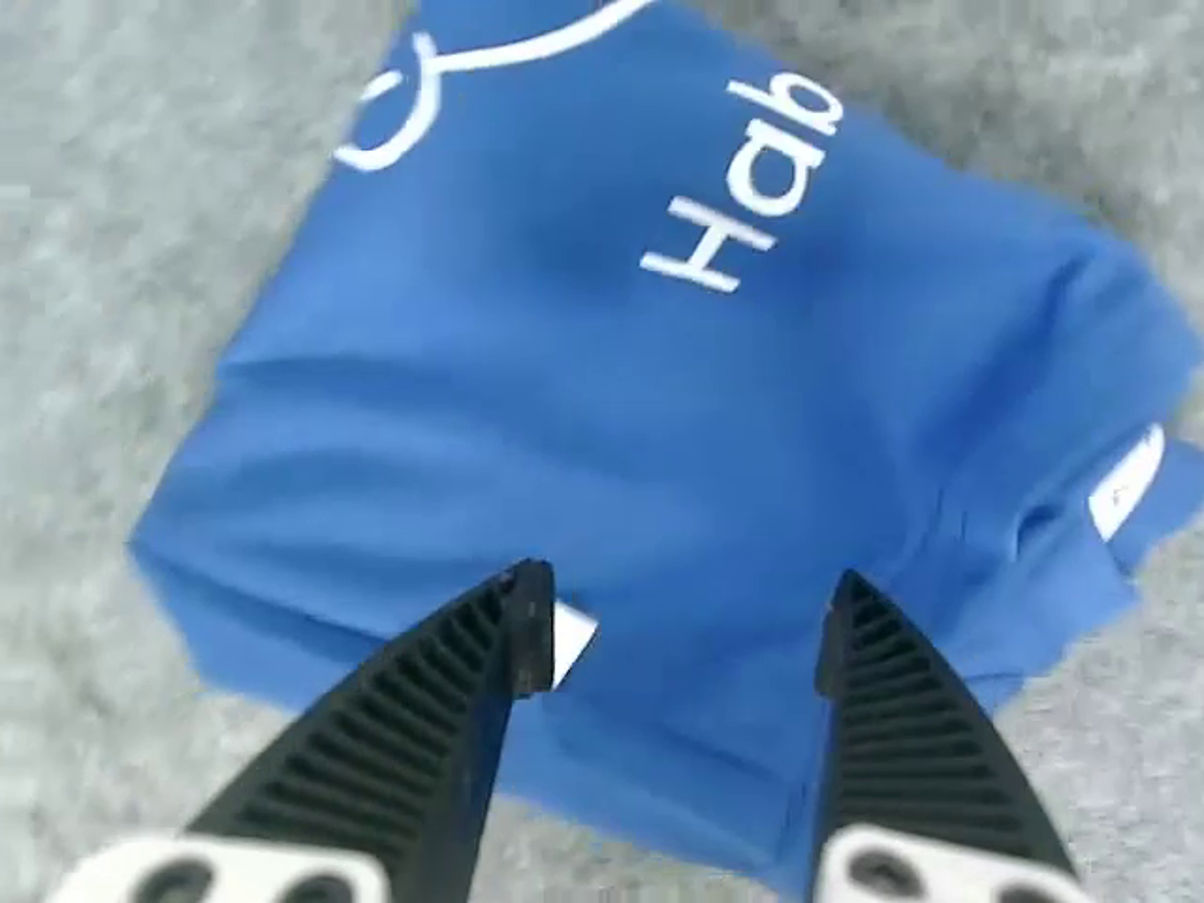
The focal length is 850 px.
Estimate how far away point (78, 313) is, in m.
0.185
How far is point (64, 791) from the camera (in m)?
0.230
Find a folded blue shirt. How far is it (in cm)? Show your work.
Location: (621, 375)
Edges: (289, 256), (1050, 664)
Size in the image = √((1050 − 289)² + (664 − 256)²) = 863 px
Actual size ≈ 17.3 cm
Depth = focal length × actual size ÷ size in the image = 850 × 17.3 ÷ 863 = 17.0 cm
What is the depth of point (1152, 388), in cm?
15.8
